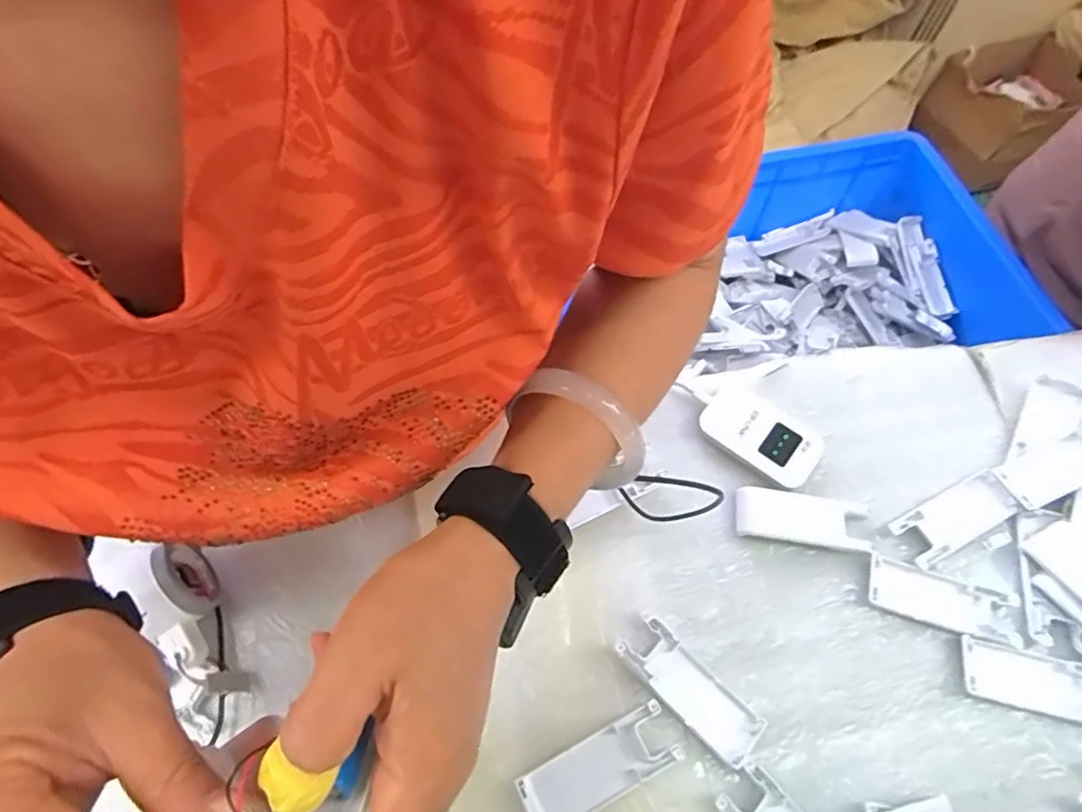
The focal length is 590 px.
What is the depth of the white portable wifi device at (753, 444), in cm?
50.6
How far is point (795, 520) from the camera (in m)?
0.468
